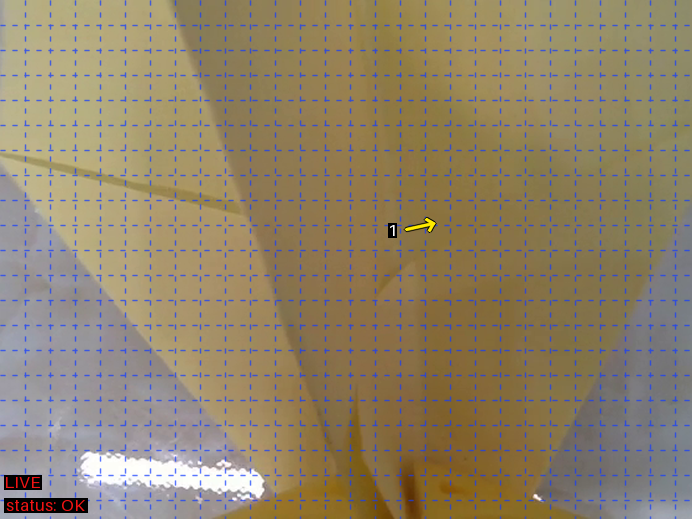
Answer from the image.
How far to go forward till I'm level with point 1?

In the gripper's forward direction, the gap from the tips to point 1 measures 1.1 cm.

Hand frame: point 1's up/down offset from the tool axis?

In the eye-in-hand camera, the up/down gap between the gripper's aim and point 1 is 4.9 cm up.

